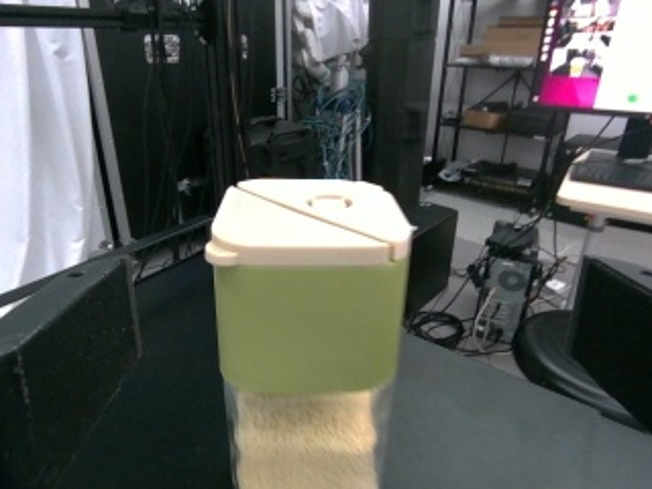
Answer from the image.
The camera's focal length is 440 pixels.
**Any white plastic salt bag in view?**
no

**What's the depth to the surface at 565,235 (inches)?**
91.6 in

